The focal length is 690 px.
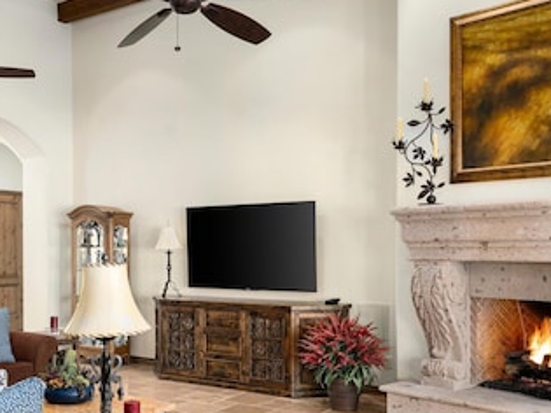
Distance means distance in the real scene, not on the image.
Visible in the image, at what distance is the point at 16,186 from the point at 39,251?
2404 mm

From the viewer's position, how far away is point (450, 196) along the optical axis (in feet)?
17.7

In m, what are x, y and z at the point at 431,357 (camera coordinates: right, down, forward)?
(1.15, 1.15, 5.39)

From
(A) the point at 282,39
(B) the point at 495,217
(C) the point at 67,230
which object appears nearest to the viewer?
(B) the point at 495,217

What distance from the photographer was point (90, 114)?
8.21 m

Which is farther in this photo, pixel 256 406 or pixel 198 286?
pixel 198 286

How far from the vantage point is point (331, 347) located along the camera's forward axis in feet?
18.7

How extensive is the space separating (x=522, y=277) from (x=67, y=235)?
5128 millimetres

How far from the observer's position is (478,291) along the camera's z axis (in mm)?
5376

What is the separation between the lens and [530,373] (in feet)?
17.7

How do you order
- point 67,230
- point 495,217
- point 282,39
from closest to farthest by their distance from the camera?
point 495,217, point 282,39, point 67,230

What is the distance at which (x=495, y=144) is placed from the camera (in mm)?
5209

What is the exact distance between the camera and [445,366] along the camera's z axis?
527 centimetres

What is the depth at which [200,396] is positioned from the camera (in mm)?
6113

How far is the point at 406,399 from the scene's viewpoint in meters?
5.27

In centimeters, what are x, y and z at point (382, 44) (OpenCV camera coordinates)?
(90, -140, 628)

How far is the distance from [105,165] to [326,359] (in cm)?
379

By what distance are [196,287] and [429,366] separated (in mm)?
2731

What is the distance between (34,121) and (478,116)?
4.93m

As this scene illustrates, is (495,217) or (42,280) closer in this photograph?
(495,217)

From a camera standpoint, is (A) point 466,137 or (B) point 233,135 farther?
(B) point 233,135

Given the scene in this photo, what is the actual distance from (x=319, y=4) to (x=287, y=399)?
3.63m

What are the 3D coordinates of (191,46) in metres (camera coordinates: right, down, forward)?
(-0.91, -1.72, 7.43)
